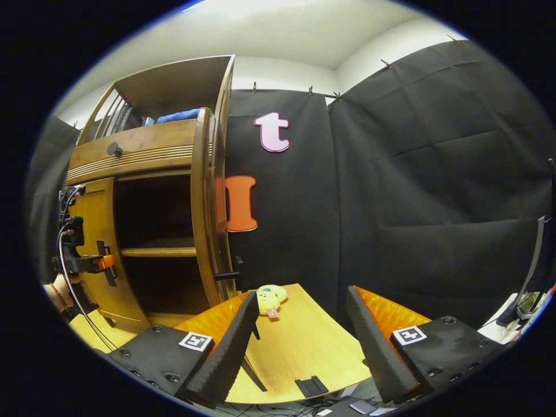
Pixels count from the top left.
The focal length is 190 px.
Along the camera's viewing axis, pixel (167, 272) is 78.7 centimeters out.
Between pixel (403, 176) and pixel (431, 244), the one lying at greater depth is pixel (403, 176).
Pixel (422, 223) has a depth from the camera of 59.8 centimeters.
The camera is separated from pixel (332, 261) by 107.2 centimeters.
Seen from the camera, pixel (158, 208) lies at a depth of 75.3 centimeters.
